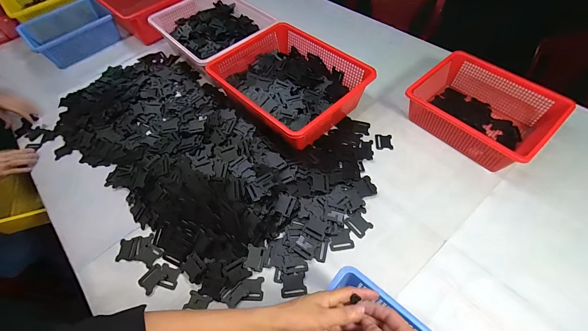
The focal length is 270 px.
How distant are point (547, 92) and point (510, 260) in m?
0.408

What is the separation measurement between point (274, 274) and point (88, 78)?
106.3cm

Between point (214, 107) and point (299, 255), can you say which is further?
point (214, 107)

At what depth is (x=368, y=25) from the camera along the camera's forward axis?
1.055m

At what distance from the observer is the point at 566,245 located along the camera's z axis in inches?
21.70

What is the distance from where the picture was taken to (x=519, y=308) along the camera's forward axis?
0.498 meters

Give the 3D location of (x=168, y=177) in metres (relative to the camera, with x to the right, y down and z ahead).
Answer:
(-0.306, 0.028, 0.650)

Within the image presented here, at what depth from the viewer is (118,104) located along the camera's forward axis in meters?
0.863

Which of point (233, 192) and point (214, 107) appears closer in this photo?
point (233, 192)

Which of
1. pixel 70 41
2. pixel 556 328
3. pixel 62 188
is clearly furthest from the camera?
pixel 70 41

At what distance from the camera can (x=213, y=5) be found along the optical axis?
105.7 cm

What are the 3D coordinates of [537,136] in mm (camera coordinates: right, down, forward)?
(577, -68, 633)

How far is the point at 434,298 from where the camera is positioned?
20.37 inches

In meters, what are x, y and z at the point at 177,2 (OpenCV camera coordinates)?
(-0.461, -0.645, 1.057)

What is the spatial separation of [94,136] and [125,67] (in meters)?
0.348

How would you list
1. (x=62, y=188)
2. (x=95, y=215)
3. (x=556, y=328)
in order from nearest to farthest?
(x=556, y=328)
(x=95, y=215)
(x=62, y=188)

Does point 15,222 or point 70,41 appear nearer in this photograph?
point 15,222

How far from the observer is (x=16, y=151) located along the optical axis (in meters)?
0.772

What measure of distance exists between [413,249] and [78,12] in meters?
1.580

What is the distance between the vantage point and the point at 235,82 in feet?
2.572

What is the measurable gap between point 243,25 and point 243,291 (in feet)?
2.857

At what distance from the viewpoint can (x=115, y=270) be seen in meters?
0.585

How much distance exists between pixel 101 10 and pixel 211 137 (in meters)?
1.044
